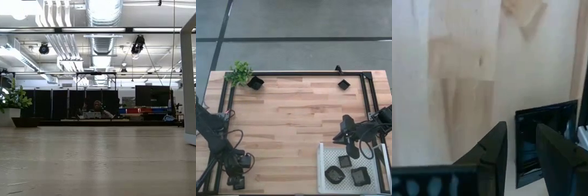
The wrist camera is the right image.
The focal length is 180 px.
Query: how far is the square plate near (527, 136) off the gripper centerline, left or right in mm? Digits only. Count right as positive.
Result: +5
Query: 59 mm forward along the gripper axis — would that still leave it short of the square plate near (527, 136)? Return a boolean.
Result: false
